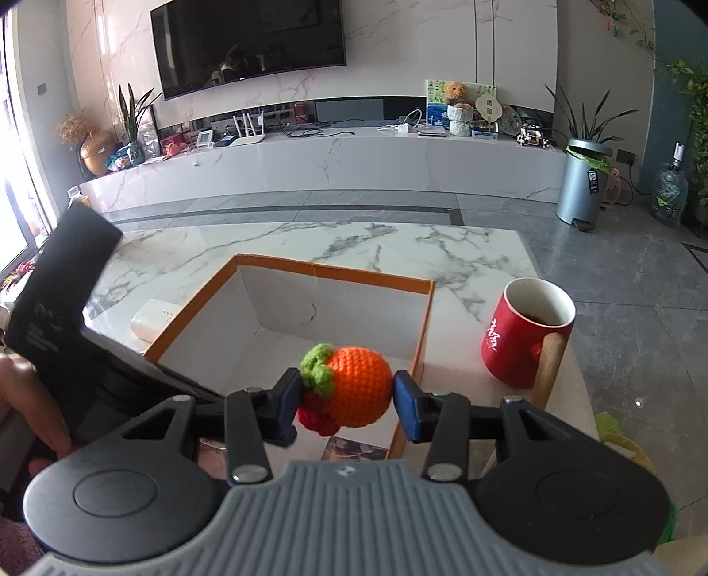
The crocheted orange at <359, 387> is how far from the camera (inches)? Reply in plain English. Around 4.9in.
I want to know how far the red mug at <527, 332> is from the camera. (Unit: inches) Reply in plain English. Somewhere near 10.4in.
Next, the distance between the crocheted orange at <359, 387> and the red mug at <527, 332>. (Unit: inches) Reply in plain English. Roughly 8.2in.
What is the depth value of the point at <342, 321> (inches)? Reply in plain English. Roughly 13.7in.
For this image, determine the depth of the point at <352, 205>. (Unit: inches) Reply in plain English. Maybe 62.4in.
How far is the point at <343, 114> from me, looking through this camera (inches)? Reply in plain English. Its depth is about 67.6in.
